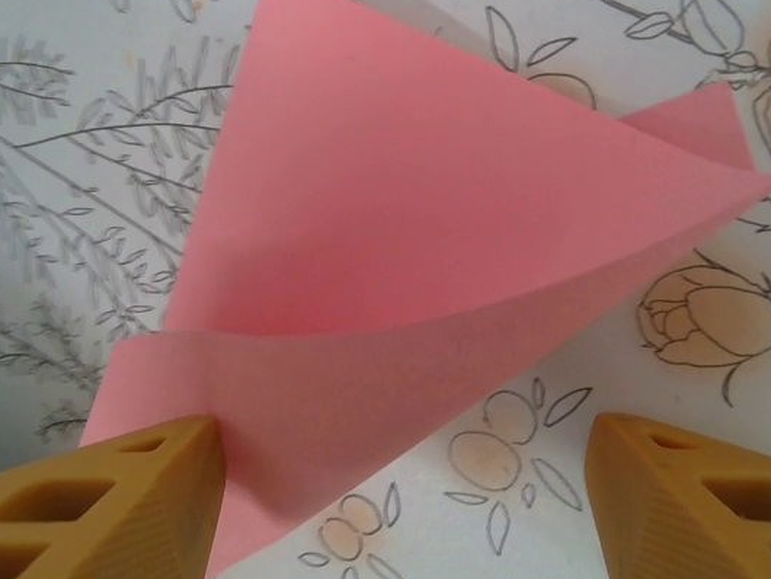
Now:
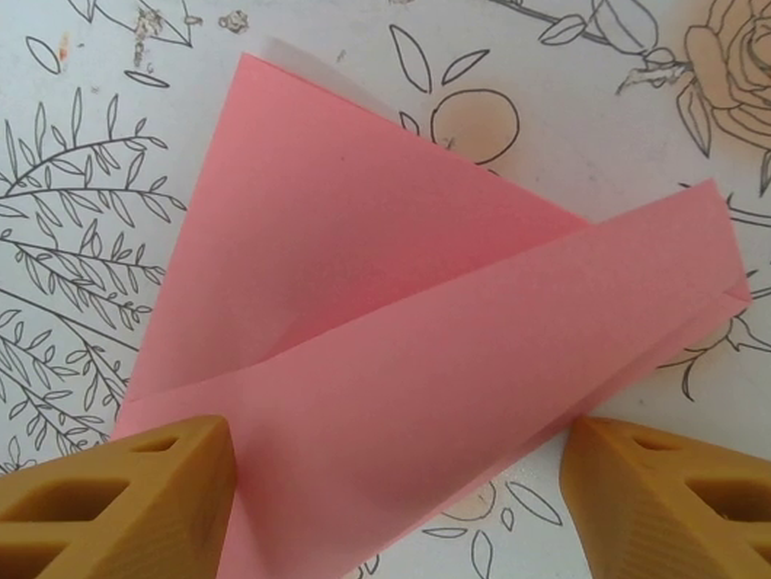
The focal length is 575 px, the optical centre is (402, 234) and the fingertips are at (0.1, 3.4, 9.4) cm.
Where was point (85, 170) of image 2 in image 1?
[199, 110]
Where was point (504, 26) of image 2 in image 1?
[593, 17]
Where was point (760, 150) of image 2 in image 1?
out of view
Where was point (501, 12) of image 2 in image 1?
[592, 4]
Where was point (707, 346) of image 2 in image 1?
[753, 353]
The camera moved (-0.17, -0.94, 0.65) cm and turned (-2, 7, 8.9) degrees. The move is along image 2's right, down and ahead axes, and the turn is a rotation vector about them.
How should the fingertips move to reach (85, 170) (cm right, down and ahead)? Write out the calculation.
Match in image 1: (199, 110)
Lens distortion: small
With the camera's turn undone = (199, 110) rotated by (2, -7, -8.9) degrees = (94, 122)
Shift in y = 122 − 170 = -48 px
Pixels from centre = 122 − 234 = -112 px
Depth = (focal length × move down − pixels from centre × move ahead) / shift = (575 × (-0.94) − (-112) × 0.65) / (-48) = (-540.5 − (-72.8)) / (-48) = -467.7 / (-48) = 9.7 cm
Right of the camera = (x − centre x) × depth / focal length = (85 − 402) × 9.7 / 575 = -5.3 cm
Down from the camera = (y − centre y) × depth / focal length = (170 − 234) × 9.7 / 575 = -1.1 cm
Offset = (right, down, depth) − fingertips = (-5.3, -1.1, 9.7) − (0.1, 3.4, 9.4) = (-5.4, -4.5, 0.3) cm
Between the fingers? no
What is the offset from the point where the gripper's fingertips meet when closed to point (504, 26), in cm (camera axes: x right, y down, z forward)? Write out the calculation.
Match in image 1: (593, 17)
Lens distortion: small
With the camera's turn undone = (593, 17) rotated by (2, -7, -8.9) degrees = (484, -21)
Shift in y = -21 − 26 = -47 px
Pixels from centre = -21 − 234 = -255 px
Depth = (focal length × move down − pixels from centre × move ahead) / shift = (575 × (-0.94) − (-255) × 0.65) / (-47) = (-540.5 − (-165.75)) / (-47) = -374.75 / (-47) = 8.0 cm
Right of the camera = (x − centre x) × depth / focal length = (504 − 402) × 8.0 / 575 = 1.4 cm
Down from the camera = (y − centre y) × depth / focal length = (26 − 234) × 8.0 / 575 = -2.9 cm
Offset = (right, down, depth) − fingertips = (1.4, -2.9, 8.0) − (0.1, 3.4, 9.4) = (1.3, -6.3, -1.4) cm
Between the fingers? no
